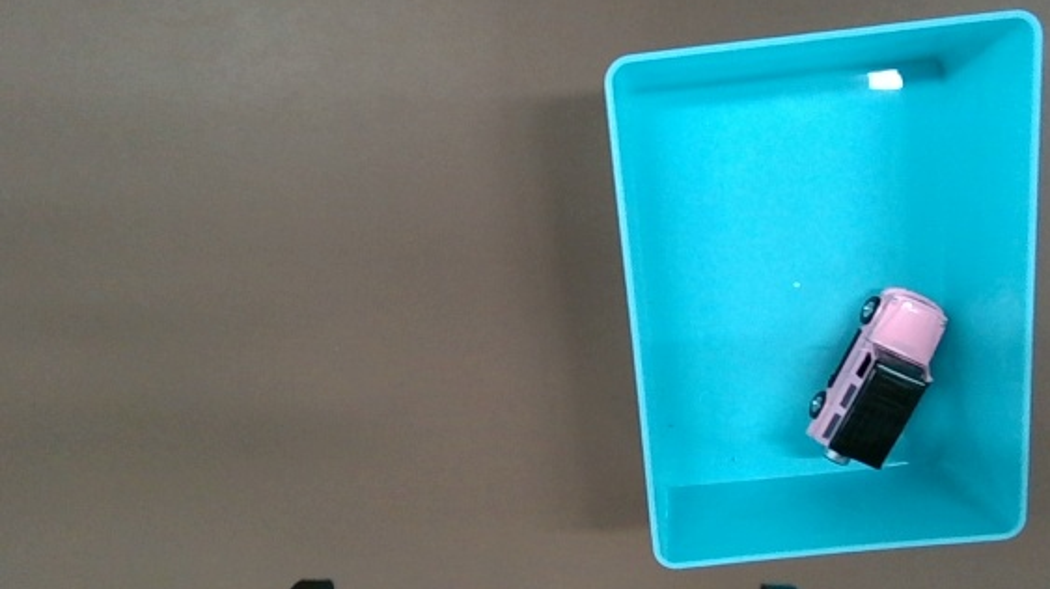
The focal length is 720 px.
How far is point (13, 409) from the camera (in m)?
0.568
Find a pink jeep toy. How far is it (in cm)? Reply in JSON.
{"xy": [877, 377], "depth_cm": 48.9}
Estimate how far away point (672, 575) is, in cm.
58.8
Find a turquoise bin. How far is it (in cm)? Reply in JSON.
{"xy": [746, 261], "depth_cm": 52.8}
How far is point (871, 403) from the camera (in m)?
0.493
